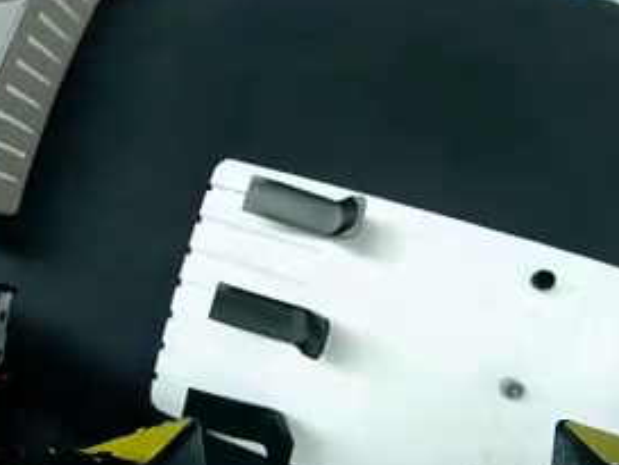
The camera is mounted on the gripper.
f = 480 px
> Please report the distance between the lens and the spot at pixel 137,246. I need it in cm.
Approximately 30.5 centimeters.
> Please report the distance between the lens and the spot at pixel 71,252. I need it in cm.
Approximately 31.9 centimeters.
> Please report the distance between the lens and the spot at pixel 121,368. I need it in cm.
Approximately 29.3 centimeters.
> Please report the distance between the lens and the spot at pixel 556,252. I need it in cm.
Approximately 23.3 centimeters.
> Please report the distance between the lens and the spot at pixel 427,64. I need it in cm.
Approximately 27.9 centimeters.
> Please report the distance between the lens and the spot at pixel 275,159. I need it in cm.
Approximately 29.1 centimeters.
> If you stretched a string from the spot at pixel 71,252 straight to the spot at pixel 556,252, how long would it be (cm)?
Approximately 31.9 centimeters.
